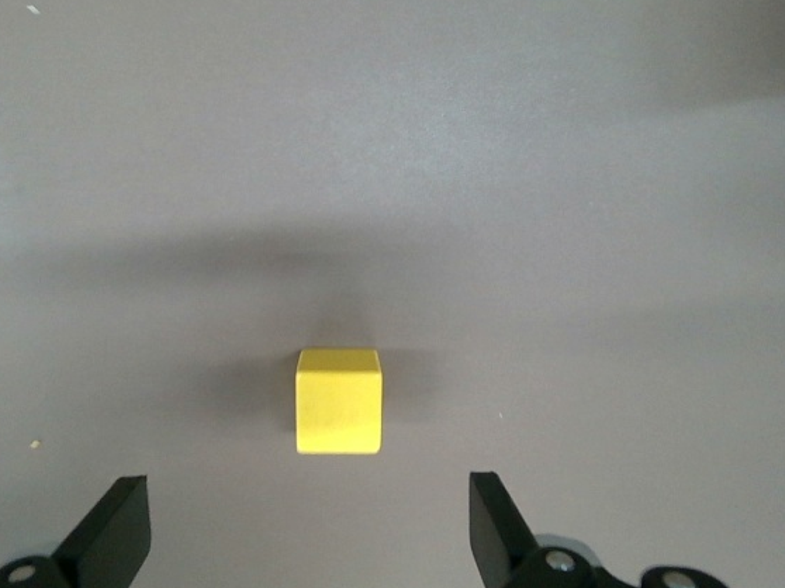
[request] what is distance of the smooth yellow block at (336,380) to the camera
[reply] Depth: 31.0cm.
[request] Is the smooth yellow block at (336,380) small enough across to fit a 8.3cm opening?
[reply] yes
